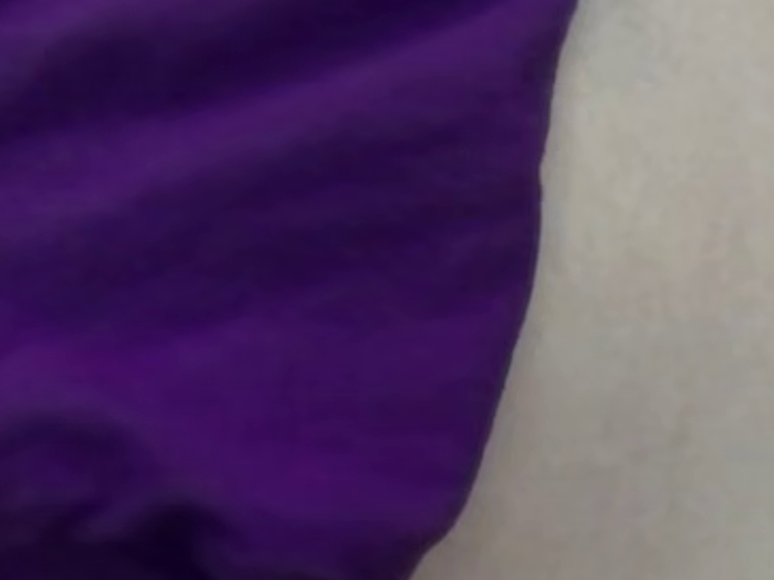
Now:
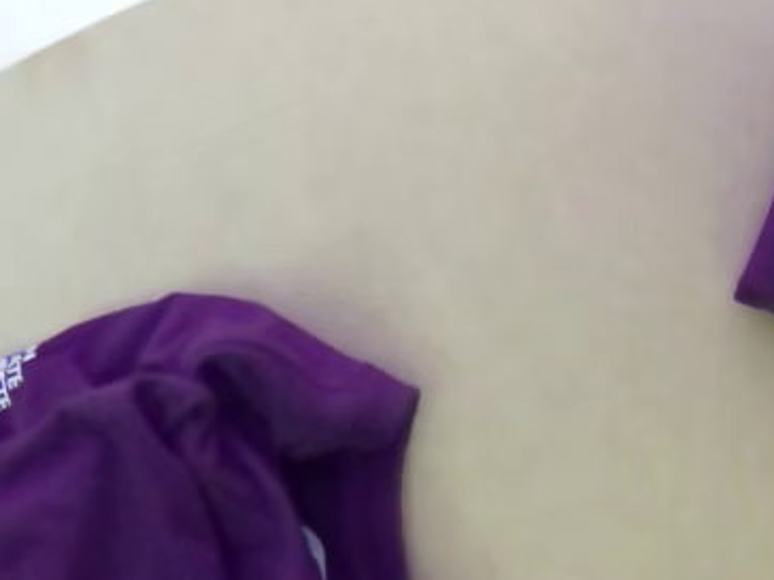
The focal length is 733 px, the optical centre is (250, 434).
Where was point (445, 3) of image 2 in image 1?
out of view
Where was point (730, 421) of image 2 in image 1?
out of view
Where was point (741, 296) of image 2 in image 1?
out of view
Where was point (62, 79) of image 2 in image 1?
out of view
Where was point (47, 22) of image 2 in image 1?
out of view
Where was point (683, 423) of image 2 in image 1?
out of view
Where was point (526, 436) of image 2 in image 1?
out of view
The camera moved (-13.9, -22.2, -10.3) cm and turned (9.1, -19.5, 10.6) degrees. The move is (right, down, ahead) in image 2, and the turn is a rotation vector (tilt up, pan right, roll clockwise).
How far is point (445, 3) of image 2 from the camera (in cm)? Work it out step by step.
In image 1: out of view, so can't triangulate
Estimated depth ≈ 25.5 cm
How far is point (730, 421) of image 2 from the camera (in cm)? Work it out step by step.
In image 1: out of view, so can't triangulate
Estimated depth ≈ 22.2 cm
